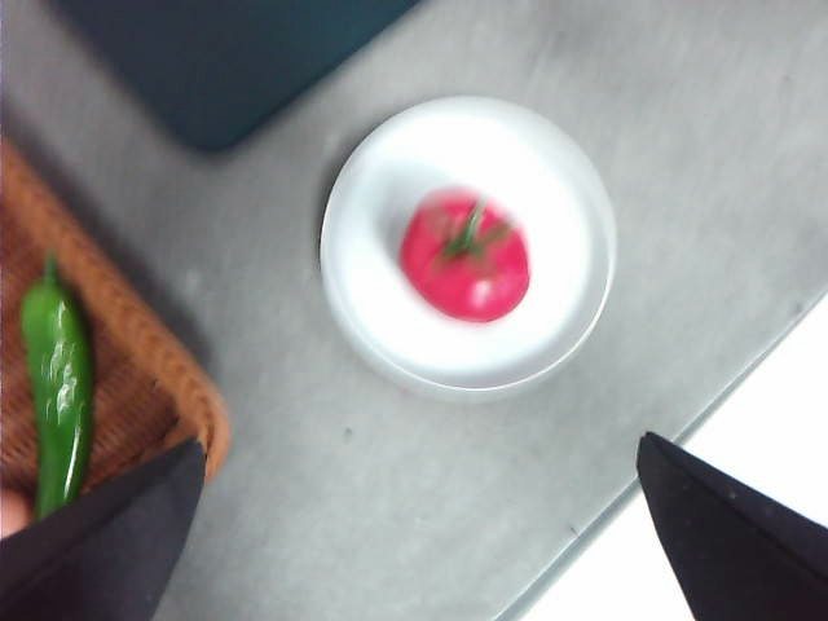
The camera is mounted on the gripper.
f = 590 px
- Work out how much the end effector should move sideways and vertically to point at the plate @ <493, 148>. Round it.
- 4 centimeters to the right and 4 centimeters up
- fingertips—the green pepper @ <58, 349> distance? Round it.
- 28 centimeters
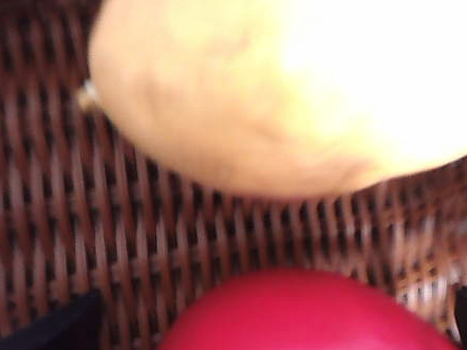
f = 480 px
- Work out how much the end effector should move sideways and vertically to point at the basket @ <53, 210>. Round it.
- 6 centimeters to the left and 2 centimeters up
